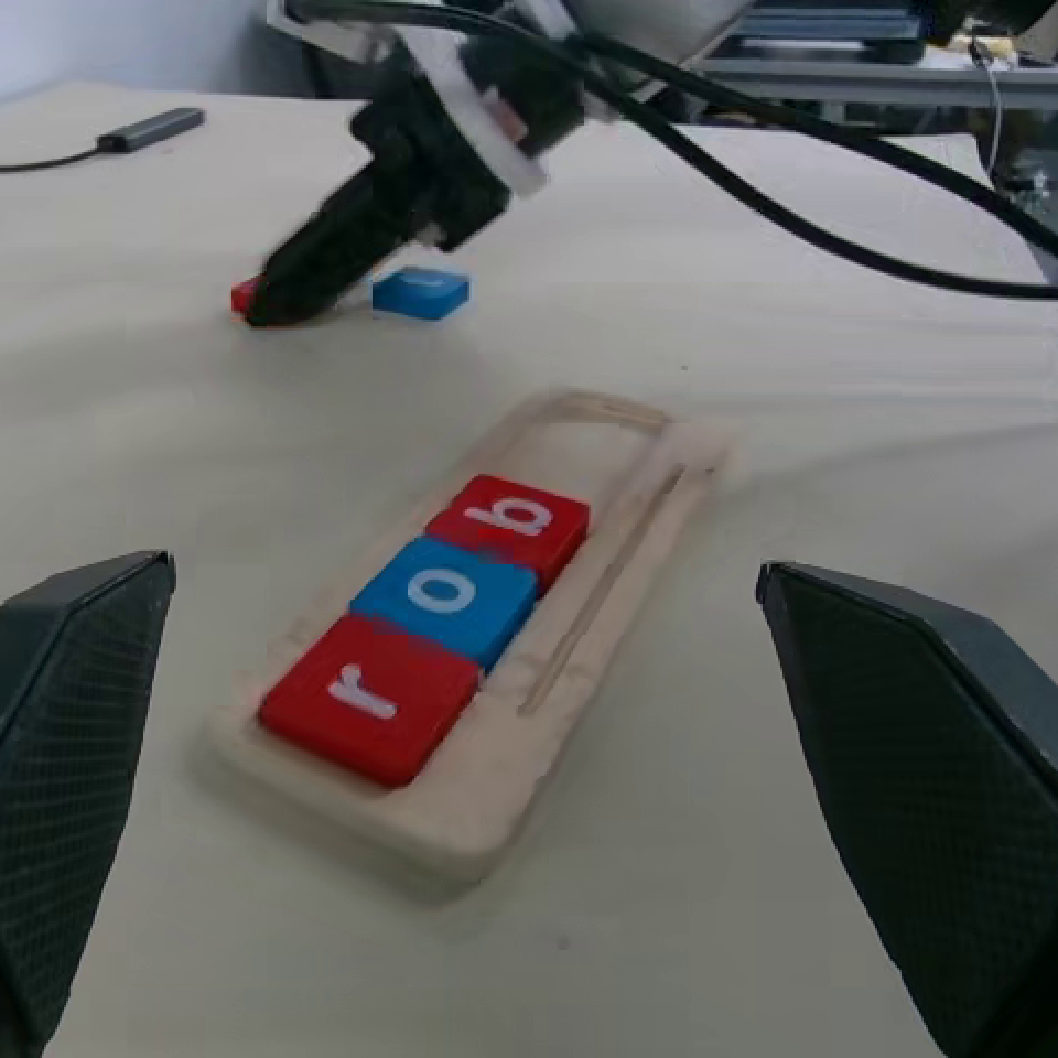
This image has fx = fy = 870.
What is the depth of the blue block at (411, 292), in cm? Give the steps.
Actual size ≈ 4.1 cm
Edges: (371, 287), (467, 299)
Size in the image = √((467 - 371)² + (299 - 287)²) = 97 px
Distance = focal length × actual size / size in the image = 870 × 4.1 / 97 = 36.8 cm
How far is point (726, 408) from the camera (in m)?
0.297
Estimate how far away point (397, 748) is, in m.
0.165
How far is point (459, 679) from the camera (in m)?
0.180
